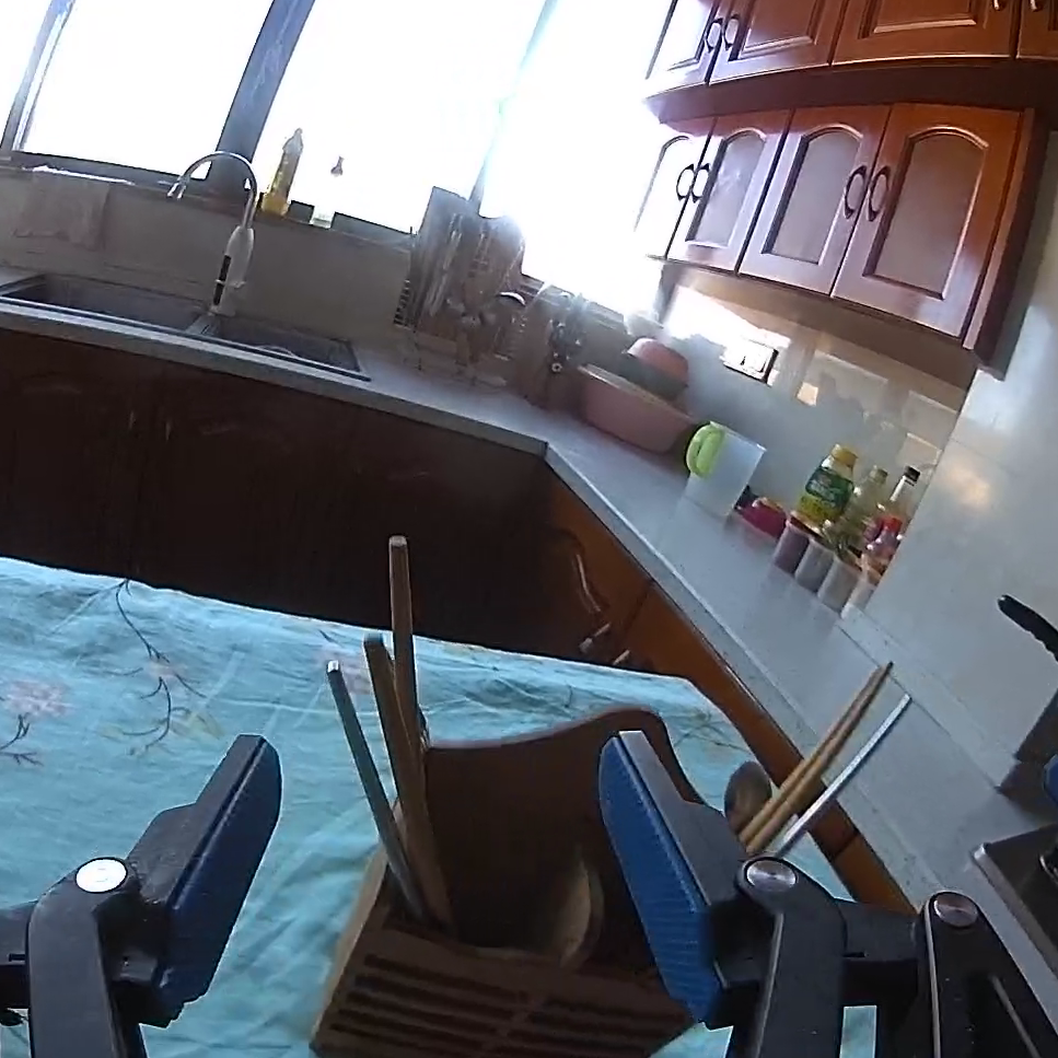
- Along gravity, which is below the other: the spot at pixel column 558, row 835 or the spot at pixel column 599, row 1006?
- The spot at pixel column 599, row 1006 is lower.
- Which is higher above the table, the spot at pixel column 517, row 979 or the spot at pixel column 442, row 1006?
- It's the spot at pixel column 517, row 979.
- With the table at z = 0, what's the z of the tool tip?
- I'd estimate 209 mm.
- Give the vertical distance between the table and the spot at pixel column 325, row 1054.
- It's 0 mm up.
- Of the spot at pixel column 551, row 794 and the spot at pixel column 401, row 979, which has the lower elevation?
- The spot at pixel column 401, row 979 is lower.
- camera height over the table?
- It's 294 mm up.
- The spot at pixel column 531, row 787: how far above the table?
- Its height is 139 mm.
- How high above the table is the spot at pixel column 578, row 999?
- It's 95 mm up.
